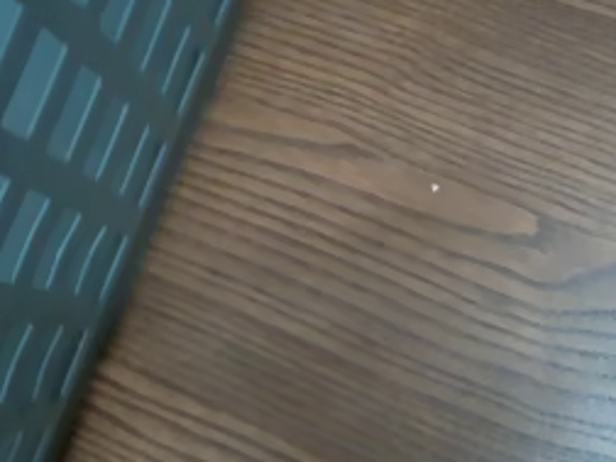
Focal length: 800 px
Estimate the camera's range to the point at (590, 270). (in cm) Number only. 30.3
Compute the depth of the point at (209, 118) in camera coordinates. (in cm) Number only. 34.8
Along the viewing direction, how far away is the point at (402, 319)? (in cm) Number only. 31.4
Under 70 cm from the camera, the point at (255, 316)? yes
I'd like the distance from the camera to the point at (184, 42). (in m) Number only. 0.283
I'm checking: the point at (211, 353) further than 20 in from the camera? no
